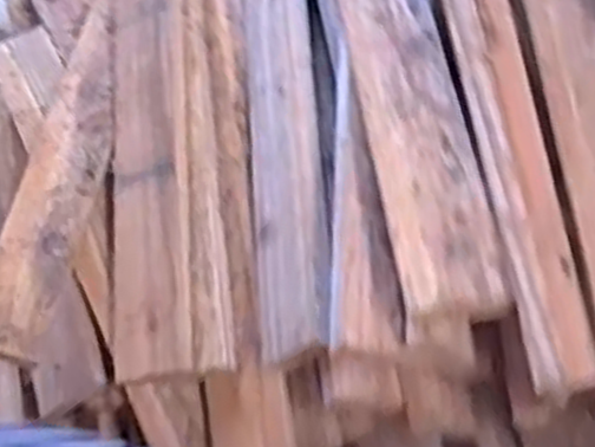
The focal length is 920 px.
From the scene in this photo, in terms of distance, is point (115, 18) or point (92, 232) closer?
point (92, 232)

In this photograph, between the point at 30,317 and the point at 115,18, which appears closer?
the point at 30,317

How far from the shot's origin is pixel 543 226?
0.582 m

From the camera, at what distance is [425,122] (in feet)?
2.087

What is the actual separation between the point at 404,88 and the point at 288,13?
165mm

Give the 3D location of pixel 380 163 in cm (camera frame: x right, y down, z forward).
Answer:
(5.3, -4.0, 62.7)

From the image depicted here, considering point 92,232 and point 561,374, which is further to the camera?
point 92,232

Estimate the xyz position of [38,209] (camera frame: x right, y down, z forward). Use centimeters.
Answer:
(-21.5, -1.2, 73.8)

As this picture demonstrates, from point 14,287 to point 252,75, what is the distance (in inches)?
10.44

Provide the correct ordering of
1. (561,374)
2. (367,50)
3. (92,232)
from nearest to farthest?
(561,374), (367,50), (92,232)

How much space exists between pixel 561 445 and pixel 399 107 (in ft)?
0.857

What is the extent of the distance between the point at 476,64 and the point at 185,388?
32.1 centimetres

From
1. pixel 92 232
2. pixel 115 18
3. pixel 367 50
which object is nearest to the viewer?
pixel 367 50

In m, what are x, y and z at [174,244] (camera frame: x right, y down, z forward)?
(-0.099, 0.016, 0.725)

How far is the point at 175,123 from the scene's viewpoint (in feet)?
2.479

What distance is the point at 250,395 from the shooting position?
27.20 inches

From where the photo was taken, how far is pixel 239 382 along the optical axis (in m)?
0.695

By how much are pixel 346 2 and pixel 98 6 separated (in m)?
0.262

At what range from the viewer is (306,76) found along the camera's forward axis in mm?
732

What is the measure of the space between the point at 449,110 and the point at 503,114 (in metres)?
0.041

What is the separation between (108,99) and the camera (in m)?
0.803

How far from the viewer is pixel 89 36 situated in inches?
32.58

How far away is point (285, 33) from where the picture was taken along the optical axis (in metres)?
0.765
